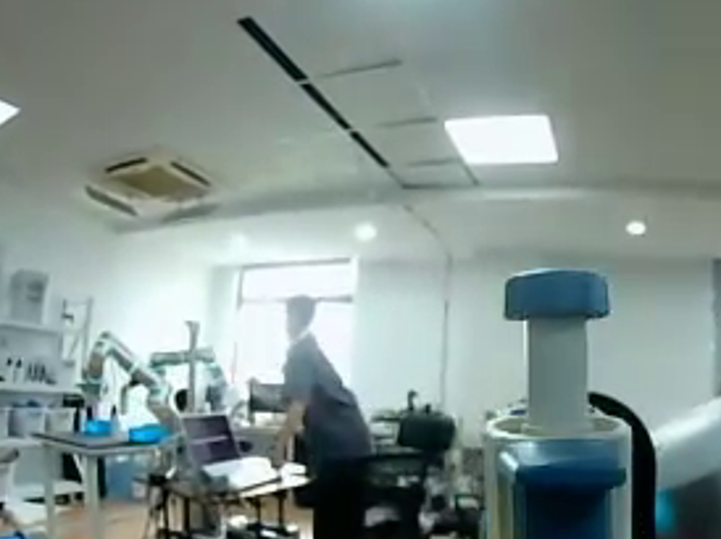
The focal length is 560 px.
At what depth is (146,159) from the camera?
12.553 ft

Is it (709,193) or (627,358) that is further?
(627,358)

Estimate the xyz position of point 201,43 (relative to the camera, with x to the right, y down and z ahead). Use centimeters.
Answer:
(-83.3, -106.8, 247.1)

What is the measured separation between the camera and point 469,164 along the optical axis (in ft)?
12.01

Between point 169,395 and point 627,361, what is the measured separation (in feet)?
13.20

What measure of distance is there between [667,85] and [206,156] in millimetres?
2917

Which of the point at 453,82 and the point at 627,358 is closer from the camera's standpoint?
the point at 453,82

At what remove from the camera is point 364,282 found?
5.94m

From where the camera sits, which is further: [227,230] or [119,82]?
[227,230]

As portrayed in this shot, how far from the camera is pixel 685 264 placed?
475.2 centimetres

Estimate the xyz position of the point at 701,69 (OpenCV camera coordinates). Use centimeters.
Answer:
(149.6, -101.1, 215.7)

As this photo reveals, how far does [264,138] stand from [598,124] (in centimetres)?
203.8

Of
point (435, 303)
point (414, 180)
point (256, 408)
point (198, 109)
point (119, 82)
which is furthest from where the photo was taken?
point (256, 408)

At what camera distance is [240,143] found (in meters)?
3.57

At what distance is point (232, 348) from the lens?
6.53 m

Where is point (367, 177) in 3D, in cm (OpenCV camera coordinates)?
(2.7, -66.9, 409.3)

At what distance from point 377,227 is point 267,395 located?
7.980ft

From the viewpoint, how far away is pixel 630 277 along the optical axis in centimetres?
492.4

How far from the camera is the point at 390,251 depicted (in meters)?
5.63

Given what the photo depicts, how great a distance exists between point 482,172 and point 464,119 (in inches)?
30.91

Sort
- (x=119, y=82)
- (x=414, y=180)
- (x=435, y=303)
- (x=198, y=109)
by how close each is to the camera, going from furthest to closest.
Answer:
(x=435, y=303) → (x=414, y=180) → (x=198, y=109) → (x=119, y=82)

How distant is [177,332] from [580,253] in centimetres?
430.3

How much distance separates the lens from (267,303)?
6507 millimetres
